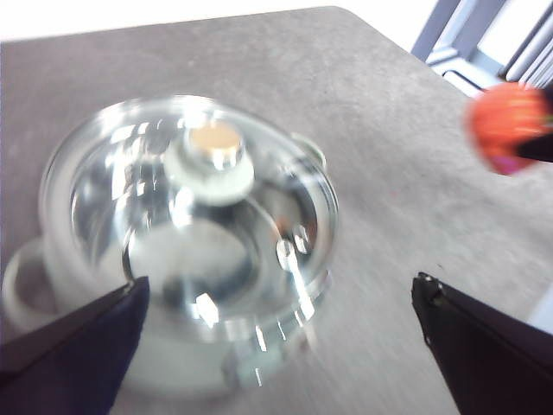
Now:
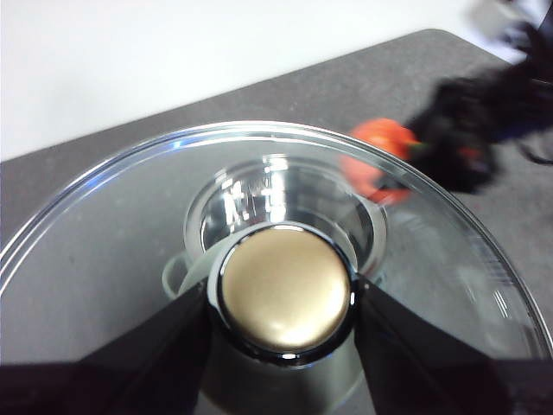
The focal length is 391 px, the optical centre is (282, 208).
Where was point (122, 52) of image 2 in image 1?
out of view
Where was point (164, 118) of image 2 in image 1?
[14, 49]
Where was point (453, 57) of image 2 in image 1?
[359, 38]
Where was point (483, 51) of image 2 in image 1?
[385, 37]
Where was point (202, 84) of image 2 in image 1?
[72, 12]
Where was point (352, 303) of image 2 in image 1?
moved
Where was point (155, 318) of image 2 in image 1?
on the gripper
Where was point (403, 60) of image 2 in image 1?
[312, 32]
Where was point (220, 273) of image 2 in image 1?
moved
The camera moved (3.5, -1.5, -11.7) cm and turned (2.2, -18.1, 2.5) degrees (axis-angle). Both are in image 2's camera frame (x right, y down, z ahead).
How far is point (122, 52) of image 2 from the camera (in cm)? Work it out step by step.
In image 1: out of view, so can't triangulate
Estimated depth ≈ 70.0 cm
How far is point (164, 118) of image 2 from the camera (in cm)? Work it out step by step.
In image 1: (14, 49)
Lens distortion: small
Corrected for the turn = (14, 49) rotated by (-2.2, 18.1, -2.5) degrees = (165, 95)
Disparity in y = 95 − 118 = -23 px
Pixels from centre = 95 − 208 = -113 px
Depth = (focal length × move down − pixels from centre × move ahead) ÷ disparity = (391 × (-1.5) − (-113) × (-11.7)) ÷ (-23) = (-586.5 − 1322.1) ÷ (-23) = -1908.6 ÷ (-23) = 83.0 cm
